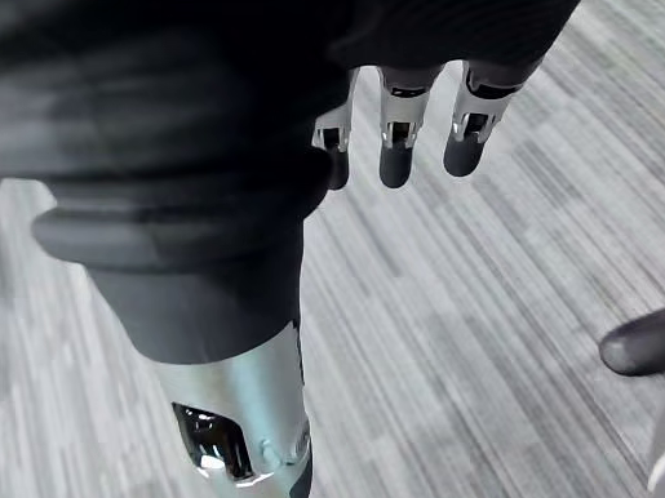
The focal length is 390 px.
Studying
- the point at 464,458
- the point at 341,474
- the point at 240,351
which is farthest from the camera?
the point at 341,474

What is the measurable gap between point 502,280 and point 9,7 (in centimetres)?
61.8

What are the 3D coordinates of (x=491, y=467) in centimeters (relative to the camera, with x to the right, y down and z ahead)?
(22.6, 31.1, 53.9)

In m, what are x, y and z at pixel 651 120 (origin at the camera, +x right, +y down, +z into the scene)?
(0.427, -0.172, 0.530)

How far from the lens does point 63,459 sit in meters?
1.30

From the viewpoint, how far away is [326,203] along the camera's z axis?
0.81 metres

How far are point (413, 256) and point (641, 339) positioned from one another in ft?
1.06

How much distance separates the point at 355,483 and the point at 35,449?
146.1cm

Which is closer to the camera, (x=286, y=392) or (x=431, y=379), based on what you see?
(x=286, y=392)

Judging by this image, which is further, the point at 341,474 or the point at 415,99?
the point at 341,474

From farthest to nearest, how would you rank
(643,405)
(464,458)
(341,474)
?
(341,474) > (464,458) > (643,405)

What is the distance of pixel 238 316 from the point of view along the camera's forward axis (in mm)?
60

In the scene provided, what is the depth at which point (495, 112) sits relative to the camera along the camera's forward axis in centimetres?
13.7

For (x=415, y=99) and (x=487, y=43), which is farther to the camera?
(x=415, y=99)

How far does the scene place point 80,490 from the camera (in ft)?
3.96

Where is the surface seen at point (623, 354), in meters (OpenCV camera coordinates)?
(0.361, 0.131, 0.477)

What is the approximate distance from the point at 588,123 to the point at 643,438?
42.4 centimetres

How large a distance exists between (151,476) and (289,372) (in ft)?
3.90

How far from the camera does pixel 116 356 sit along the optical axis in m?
1.20

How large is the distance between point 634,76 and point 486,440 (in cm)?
55.2

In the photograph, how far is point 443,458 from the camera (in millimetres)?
577

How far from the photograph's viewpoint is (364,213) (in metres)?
0.74

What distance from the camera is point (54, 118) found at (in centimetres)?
4.5
